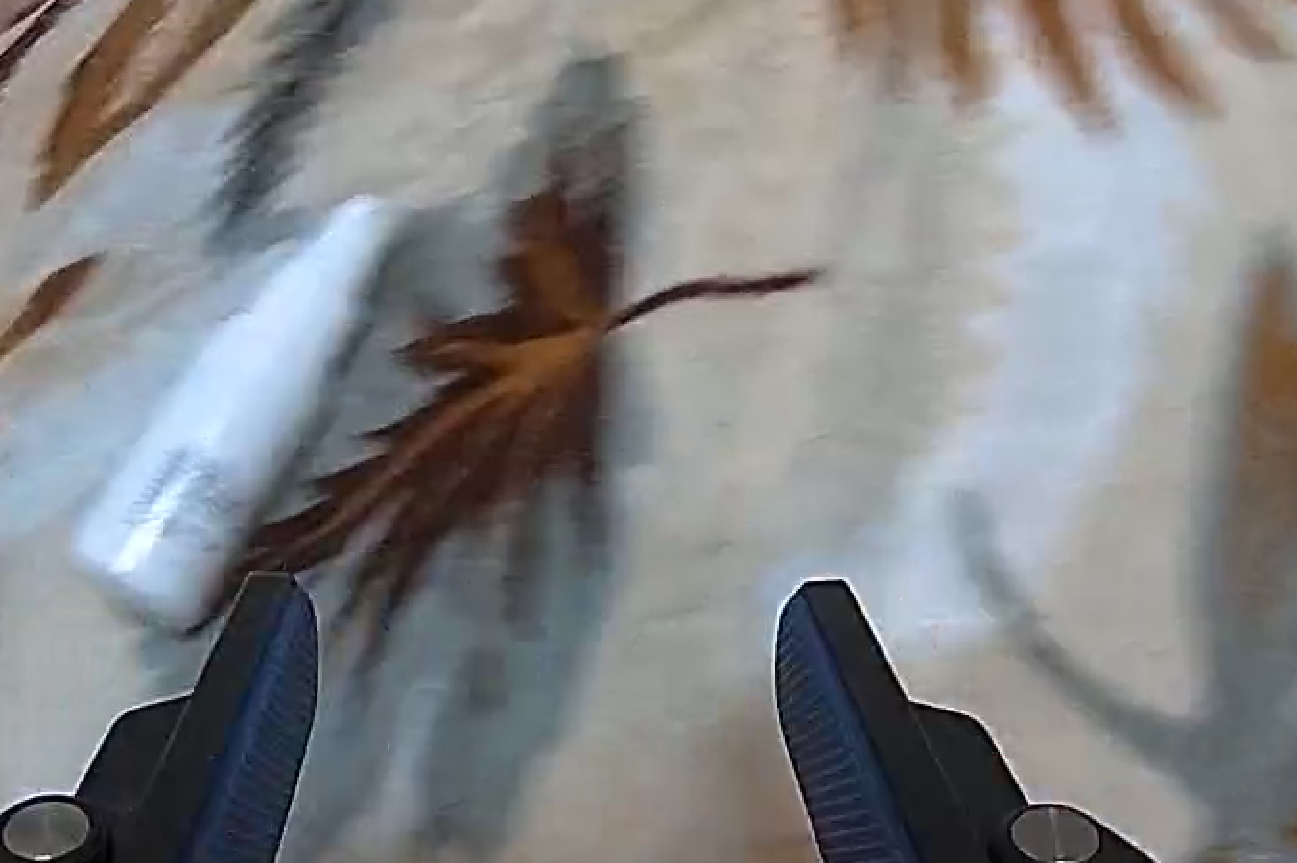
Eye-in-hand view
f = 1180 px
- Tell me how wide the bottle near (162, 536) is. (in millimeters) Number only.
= 27
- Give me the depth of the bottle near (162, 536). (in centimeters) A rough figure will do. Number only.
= 21
